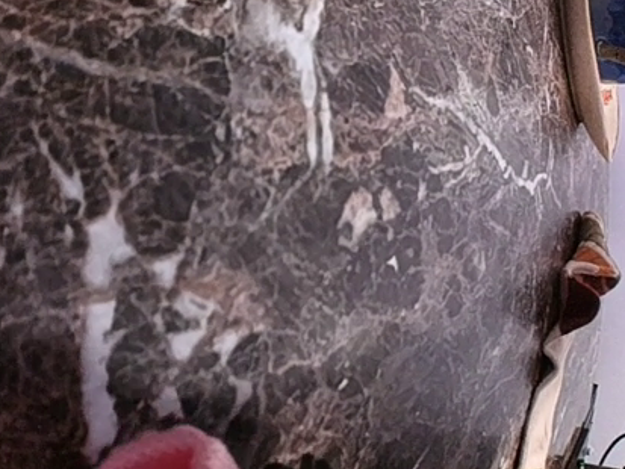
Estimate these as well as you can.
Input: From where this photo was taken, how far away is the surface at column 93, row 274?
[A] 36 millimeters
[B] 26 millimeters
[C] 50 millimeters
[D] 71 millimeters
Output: D
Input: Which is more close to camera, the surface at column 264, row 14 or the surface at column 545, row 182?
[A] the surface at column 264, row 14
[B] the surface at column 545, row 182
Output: A
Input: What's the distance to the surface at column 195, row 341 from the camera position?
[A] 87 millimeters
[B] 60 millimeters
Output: A
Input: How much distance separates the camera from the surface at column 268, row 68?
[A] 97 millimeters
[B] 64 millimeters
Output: A
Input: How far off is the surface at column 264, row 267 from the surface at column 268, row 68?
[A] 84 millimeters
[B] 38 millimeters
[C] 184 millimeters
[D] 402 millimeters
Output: B
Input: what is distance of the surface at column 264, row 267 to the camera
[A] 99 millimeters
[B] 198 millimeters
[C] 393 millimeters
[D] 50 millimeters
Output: A
